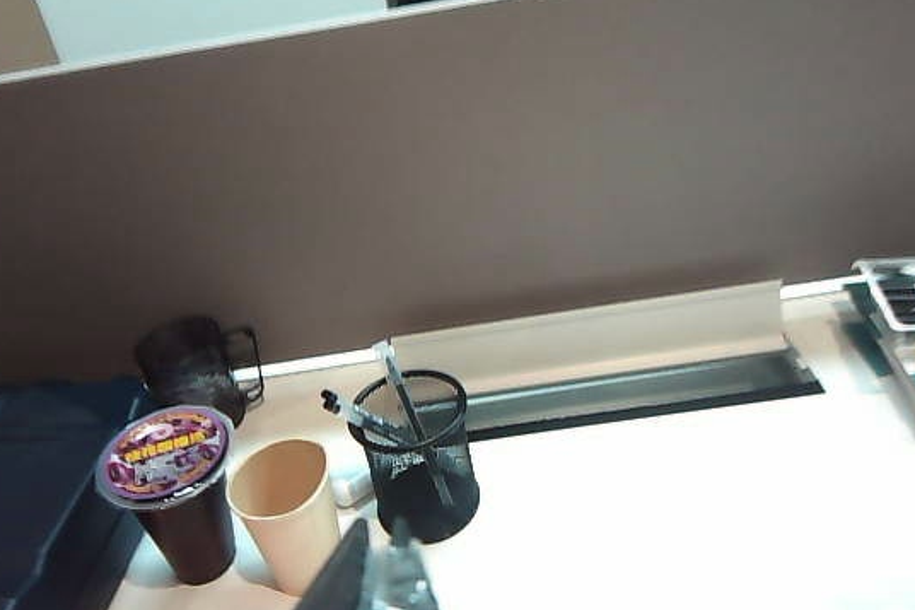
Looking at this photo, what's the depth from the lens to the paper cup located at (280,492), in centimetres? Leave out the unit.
57.4
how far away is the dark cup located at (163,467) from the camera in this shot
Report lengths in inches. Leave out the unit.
21.2
